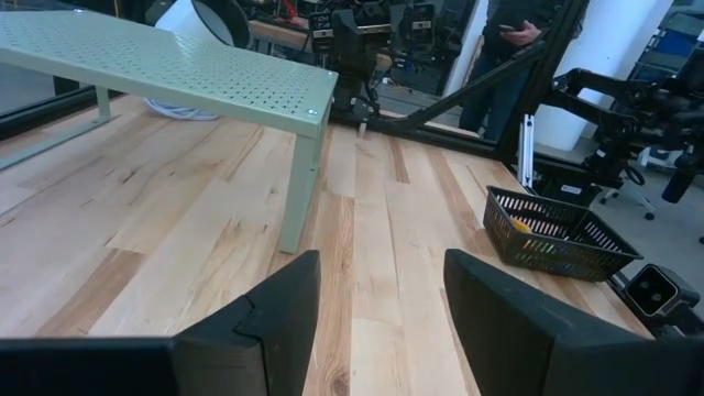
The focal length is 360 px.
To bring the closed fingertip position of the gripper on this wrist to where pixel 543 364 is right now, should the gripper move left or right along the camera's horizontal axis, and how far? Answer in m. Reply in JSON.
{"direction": "right", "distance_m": 0.022}

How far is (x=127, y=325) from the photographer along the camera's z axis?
24.1cm

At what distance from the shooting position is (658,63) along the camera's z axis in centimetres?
391.2

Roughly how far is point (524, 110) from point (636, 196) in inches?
141.38

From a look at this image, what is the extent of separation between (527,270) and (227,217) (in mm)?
347

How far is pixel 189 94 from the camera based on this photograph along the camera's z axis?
0.261 metres

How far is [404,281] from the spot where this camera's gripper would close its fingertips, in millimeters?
250

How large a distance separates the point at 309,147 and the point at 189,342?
0.833 ft

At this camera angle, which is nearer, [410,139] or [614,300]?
[614,300]

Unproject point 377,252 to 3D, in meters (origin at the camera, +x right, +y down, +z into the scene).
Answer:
(0.025, 0.054, 0.382)

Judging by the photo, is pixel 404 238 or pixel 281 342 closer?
pixel 281 342

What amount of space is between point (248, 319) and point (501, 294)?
0.051 metres

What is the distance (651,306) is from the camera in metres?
0.372

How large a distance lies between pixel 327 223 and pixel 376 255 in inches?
2.74

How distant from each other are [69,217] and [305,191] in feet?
0.702

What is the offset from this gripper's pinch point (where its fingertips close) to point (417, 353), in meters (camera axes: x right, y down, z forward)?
(0.039, 0.100, 0.169)

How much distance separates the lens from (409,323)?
0.304m

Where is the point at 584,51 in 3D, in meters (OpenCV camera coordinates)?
(2.441, -1.594, 3.734)

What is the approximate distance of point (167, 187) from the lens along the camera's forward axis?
15.37 inches

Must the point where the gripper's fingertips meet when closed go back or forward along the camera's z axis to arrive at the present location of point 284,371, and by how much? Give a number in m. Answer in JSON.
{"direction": "back", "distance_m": 0.042}

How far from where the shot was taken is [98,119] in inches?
19.12

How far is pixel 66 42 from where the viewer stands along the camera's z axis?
0.973 ft

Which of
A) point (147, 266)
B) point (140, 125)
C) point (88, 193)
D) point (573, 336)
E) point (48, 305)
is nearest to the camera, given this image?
point (573, 336)

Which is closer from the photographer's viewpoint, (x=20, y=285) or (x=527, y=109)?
(x=20, y=285)

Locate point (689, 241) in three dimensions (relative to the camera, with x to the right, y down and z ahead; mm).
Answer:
(2749, 328, 2893)

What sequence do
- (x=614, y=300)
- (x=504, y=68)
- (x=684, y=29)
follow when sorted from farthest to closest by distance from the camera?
(x=684, y=29) > (x=504, y=68) > (x=614, y=300)

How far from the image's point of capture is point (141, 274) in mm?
281
